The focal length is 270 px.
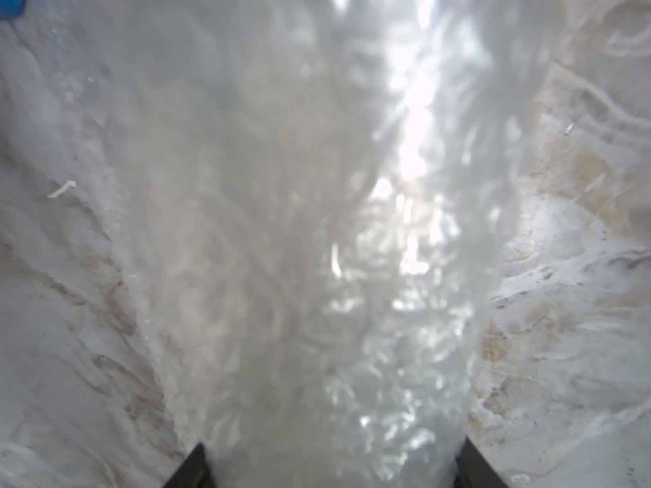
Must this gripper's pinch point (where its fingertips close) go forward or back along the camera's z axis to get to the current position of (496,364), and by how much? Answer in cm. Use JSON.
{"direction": "forward", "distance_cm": 2.2}

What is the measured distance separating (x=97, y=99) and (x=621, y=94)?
0.174 metres

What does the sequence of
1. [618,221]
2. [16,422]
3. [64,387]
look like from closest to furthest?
[618,221]
[64,387]
[16,422]

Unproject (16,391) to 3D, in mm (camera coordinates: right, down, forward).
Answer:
(-199, 89, 175)

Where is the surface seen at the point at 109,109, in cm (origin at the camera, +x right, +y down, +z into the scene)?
(-7.9, -4.6, 10.2)

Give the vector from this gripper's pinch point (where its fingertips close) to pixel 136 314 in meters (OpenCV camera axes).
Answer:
(-0.097, -0.020, 0.045)

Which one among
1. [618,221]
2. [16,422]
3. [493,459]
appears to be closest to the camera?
[493,459]

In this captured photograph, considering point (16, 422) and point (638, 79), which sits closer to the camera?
point (638, 79)

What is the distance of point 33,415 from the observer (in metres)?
0.180

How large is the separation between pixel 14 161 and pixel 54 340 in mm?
92

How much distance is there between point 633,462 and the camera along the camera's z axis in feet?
0.391

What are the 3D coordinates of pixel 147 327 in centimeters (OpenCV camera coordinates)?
(-9.0, 4.0, 13.9)

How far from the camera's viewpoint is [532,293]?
0.105 metres

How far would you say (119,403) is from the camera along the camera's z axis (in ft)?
0.534

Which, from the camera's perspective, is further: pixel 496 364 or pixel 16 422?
pixel 16 422

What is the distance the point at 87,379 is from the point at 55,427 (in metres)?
0.061

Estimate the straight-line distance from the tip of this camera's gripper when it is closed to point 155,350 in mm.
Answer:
104

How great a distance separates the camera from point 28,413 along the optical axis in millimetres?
180

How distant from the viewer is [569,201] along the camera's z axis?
94mm

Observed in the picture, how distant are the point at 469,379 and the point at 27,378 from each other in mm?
255

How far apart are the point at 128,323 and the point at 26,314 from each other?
64mm

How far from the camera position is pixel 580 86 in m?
0.084

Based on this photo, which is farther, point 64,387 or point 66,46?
point 64,387

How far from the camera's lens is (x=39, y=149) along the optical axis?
0.395ft

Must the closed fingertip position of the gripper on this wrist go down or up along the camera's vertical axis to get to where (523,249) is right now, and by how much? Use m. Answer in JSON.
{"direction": "up", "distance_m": 0.052}

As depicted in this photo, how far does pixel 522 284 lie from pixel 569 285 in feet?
0.053

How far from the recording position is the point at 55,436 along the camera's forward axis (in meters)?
0.184
